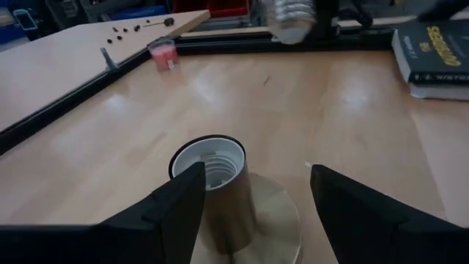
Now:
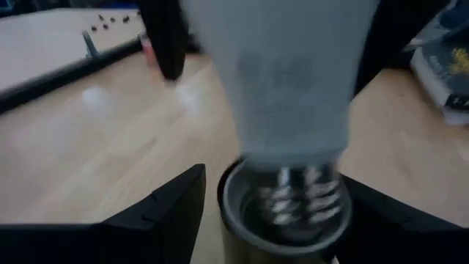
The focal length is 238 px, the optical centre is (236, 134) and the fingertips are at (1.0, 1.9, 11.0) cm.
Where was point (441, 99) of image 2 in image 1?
[406, 76]
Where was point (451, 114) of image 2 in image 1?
[414, 89]
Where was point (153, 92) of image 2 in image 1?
[164, 94]
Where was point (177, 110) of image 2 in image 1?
[184, 106]
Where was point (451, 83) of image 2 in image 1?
[412, 62]
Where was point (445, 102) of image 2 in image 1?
[408, 78]
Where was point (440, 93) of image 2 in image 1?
[405, 71]
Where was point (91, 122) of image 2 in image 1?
[113, 125]
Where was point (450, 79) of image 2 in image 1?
[416, 57]
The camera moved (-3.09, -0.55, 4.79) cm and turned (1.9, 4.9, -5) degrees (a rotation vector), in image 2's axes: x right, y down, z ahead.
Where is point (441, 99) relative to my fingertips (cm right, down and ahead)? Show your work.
Match in image 1: (406, 76)
Lens distortion: small
Corrected for the turn = (406, 76) rotated by (-1.9, -4.9, 5) degrees = (380, 100)
Shift in x = 380 − 441 = -61 px
Pixels from centre = 380 − 236 = 144 px
Depth = (focal length × move right − pixels from centre × move ahead) ÷ shift = (238 × (-3.09) − 144 × 4.79) ÷ (-61) = (-735.42 − 689.76) ÷ (-61) = -1425.18 ÷ (-61) = 23.4 cm
Right of the camera ≈ 20.5 cm
Down from the camera ≈ -3.4 cm
From the fingertips = (right, down, depth) − fingertips = (20.5, -3.4, 23.4) − (1.0, 1.9, 11.0) = (19.5, -5.3, 12.4) cm
Between the fingers? no
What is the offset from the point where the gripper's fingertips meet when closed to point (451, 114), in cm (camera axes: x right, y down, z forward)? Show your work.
Match in image 1: (414, 89)
Lens distortion: small
Corrected for the turn = (414, 89) rotated by (-1.9, -4.9, 5) degrees = (386, 113)
Shift in x = 386 − 451 = -65 px
Pixels from centre = 386 − 236 = 150 px
Depth = (focal length × move right − pixels from centre × move ahead) ÷ shift = (238 × (-3.09) − 150 × 4.79) ÷ (-65) = (-735.42 − 718.5) ÷ (-65) = -1453.92 ÷ (-65) = 22.4 cm
Right of the camera ≈ 20.5 cm
Down from the camera ≈ -1.8 cm
From the fingertips = (right, down, depth) − fingertips = (20.5, -1.8, 22.4) − (1.0, 1.9, 11.0) = (19.5, -3.7, 11.4) cm
Between the fingers? no
